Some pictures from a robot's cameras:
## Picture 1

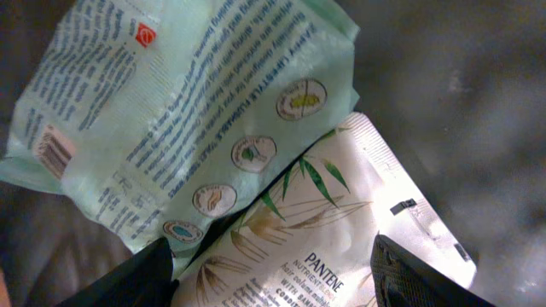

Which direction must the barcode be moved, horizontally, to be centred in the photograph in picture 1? right
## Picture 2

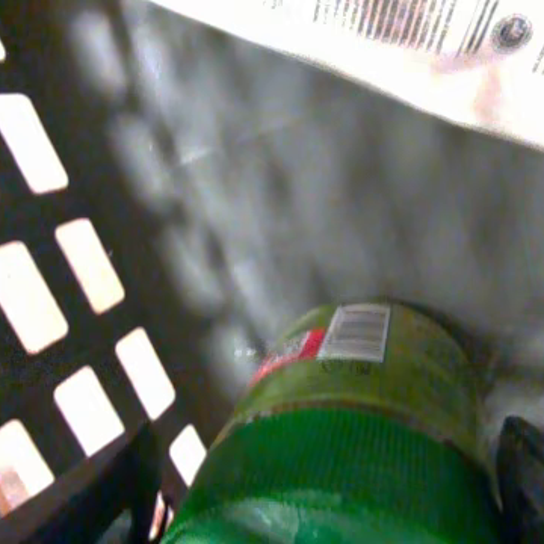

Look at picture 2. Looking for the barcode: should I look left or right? right
